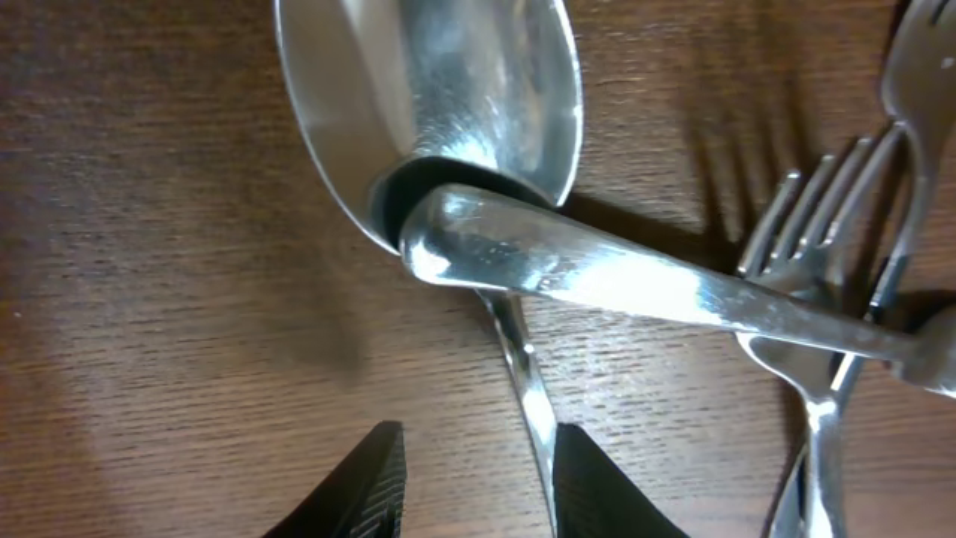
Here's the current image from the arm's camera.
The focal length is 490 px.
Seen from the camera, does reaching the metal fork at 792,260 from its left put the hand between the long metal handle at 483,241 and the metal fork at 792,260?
yes

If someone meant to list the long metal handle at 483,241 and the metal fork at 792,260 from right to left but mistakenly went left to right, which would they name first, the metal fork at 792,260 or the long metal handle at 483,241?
the long metal handle

